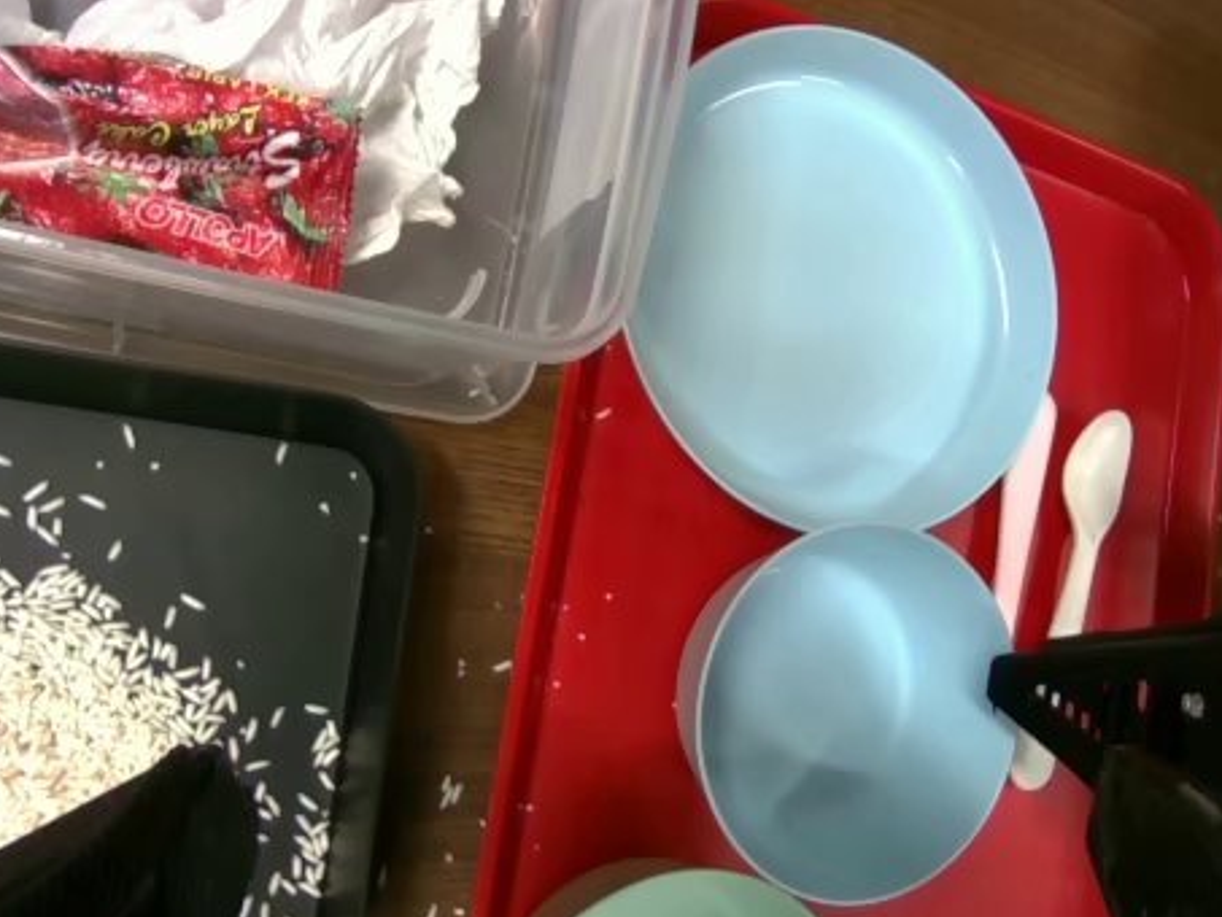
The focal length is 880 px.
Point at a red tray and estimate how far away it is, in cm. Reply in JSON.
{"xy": [646, 543], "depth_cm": 29.9}
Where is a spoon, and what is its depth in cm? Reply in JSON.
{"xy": [1093, 476], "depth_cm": 36.1}
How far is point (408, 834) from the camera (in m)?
0.265
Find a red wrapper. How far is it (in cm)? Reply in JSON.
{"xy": [128, 152], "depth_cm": 21.6}
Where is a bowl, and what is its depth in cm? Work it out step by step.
Location: (848, 737)
Edge pixels: (777, 553), (936, 872)
Size in the image = sqrt((936 - 777)**2 + (872 - 553)**2) = 356 px
Real size ~ 11.5 cm
Distance = focal length * real size / size in the image = 880 * 11.5 / 356 = 28.4 cm
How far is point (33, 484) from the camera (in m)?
0.234
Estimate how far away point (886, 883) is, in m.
0.278
